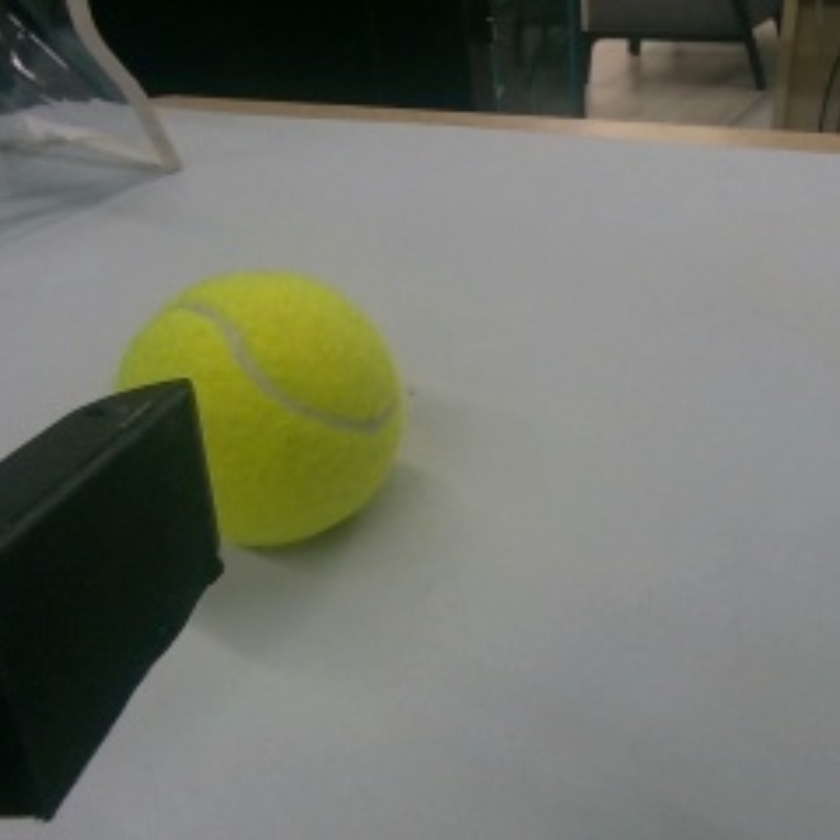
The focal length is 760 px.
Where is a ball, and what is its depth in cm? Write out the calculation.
Pixel: (260, 407)
Endpoints: (196, 287), (355, 508)
Apparent size = √((355 − 196)² + (508 − 287)²) = 272 px
Physical size ≈ 6.2 cm
Distance = focal length × physical size / apparent size = 760 × 6.2 / 272 = 17.3 cm
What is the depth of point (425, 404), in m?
0.242
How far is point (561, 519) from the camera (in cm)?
19.5
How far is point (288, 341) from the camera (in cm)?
16.5
